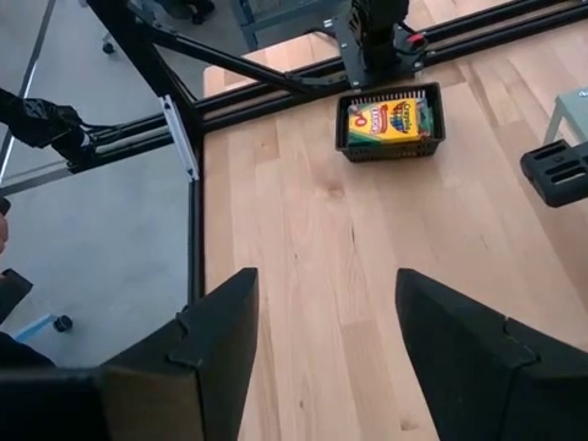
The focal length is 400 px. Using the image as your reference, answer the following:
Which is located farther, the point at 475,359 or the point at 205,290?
the point at 205,290

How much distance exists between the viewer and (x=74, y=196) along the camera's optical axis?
206.5 cm

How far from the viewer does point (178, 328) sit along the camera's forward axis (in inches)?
2.75

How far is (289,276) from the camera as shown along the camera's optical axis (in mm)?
573

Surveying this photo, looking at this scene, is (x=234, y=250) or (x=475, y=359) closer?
(x=475, y=359)

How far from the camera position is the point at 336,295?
1.775 feet

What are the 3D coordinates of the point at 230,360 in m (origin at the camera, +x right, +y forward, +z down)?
(-0.012, 0.076, 0.027)

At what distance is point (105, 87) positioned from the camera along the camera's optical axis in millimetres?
2439

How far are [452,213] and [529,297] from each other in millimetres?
142

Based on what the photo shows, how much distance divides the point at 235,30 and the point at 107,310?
5.452 feet

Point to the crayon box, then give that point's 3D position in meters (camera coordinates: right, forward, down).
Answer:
(387, 123), at (0.138, 0.582, -0.143)

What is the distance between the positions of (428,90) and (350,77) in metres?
0.149

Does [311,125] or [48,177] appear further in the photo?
[48,177]

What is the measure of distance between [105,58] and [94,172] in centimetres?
96.8

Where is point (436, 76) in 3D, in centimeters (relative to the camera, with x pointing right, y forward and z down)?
(24.4, 67.5, -24.7)

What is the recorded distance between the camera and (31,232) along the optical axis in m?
2.025

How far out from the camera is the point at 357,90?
2.310 feet

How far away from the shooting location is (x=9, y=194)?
7.290ft
